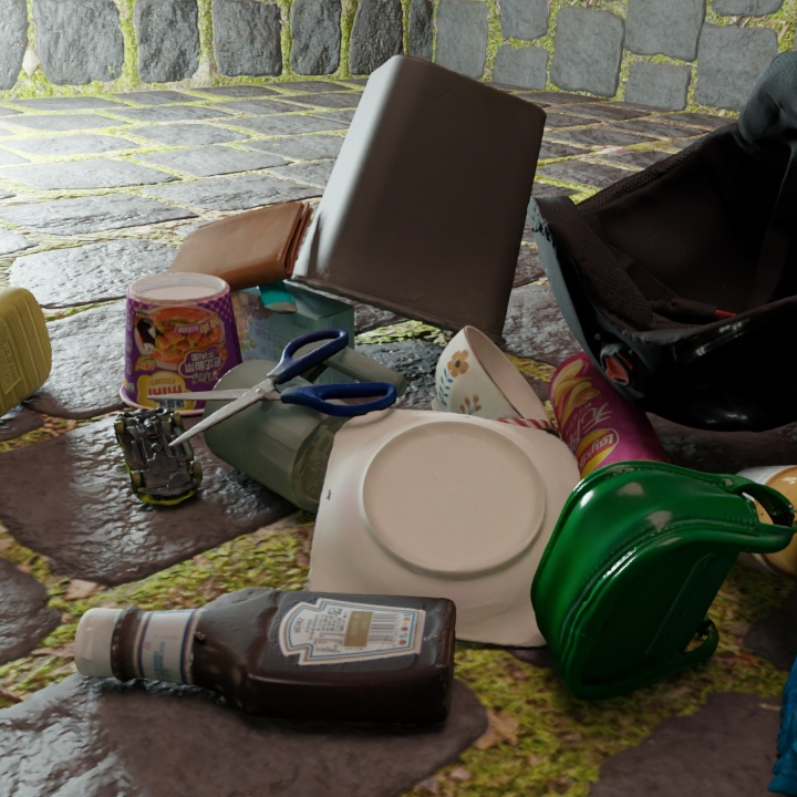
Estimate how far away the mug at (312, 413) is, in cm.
73.3
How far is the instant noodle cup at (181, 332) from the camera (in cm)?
86.9
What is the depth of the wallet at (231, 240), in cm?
93.4
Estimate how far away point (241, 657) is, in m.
0.513
